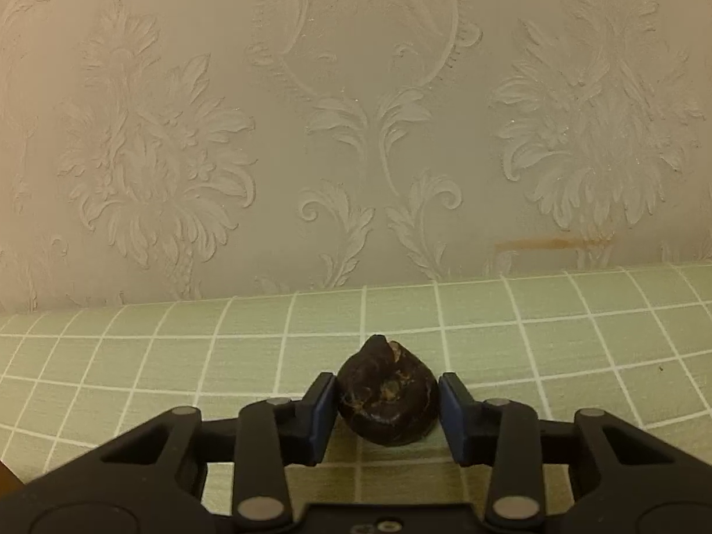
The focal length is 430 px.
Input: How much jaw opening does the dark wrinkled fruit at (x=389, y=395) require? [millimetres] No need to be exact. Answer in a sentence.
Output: To fit around the dark wrinkled fruit at (x=389, y=395), the fingers should spread 38 mm.
